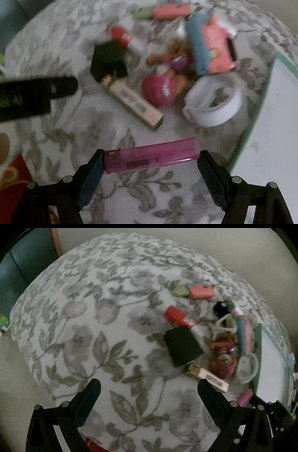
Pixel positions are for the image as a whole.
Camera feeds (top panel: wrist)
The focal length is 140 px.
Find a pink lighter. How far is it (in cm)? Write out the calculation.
Position in the image: (151, 155)
Endpoints: (150, 145), (153, 168)
Span in pixels = √((153 − 150)² + (168 − 145)²) = 23 px
Actual span ≈ 1.9 cm
Depth = focal length × actual span / span in pixels = 140 × 1.9 / 23 = 11.6 cm
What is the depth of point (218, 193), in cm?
6.7
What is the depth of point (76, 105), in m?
0.162
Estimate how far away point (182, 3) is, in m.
0.225
